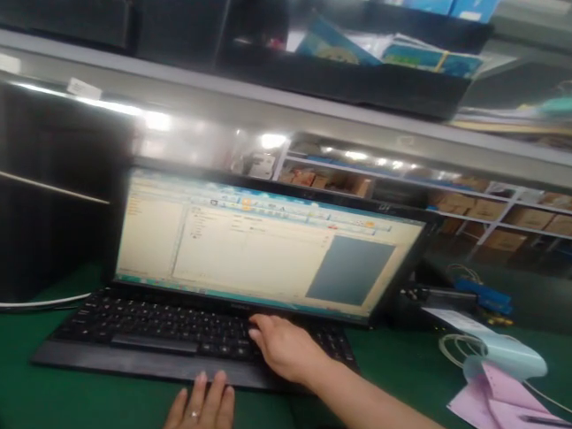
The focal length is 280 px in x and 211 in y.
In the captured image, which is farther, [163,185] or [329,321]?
[329,321]

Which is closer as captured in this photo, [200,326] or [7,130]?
[7,130]

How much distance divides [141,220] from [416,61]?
0.394 metres

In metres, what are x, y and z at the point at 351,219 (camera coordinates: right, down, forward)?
(0.089, 0.011, 0.404)

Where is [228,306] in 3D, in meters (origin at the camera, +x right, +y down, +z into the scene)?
(-0.098, 0.207, 0.460)

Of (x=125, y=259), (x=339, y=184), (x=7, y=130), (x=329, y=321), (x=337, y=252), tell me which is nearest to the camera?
(x=7, y=130)

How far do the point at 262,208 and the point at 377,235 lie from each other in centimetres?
17.1

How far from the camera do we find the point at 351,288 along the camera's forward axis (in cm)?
62.3

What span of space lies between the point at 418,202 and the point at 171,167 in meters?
0.842

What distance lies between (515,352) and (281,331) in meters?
0.379

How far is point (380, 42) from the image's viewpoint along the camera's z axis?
0.304 metres

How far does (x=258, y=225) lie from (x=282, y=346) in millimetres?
211

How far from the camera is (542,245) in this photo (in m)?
8.661

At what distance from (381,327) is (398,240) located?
12.56 inches

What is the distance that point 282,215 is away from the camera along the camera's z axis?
0.391m

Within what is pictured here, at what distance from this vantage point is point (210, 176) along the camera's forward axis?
364mm

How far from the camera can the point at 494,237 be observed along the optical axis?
607.0 cm

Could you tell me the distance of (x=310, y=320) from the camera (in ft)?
1.623

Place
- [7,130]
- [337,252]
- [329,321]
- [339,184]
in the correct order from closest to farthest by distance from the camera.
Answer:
[7,130] → [329,321] → [337,252] → [339,184]

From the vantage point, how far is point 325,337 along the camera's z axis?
1.522ft

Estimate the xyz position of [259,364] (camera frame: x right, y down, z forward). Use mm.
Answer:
(-38, 276, 378)

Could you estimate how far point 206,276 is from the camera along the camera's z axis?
41.4cm

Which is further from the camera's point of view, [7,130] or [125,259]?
[125,259]
